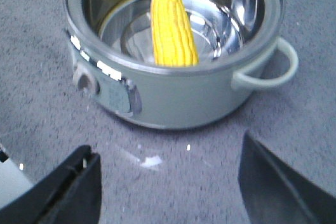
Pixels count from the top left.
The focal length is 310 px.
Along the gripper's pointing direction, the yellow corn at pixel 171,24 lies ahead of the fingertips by 27.3 cm.
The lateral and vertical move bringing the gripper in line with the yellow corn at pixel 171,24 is 0.5 cm to the right and 0.3 cm up.
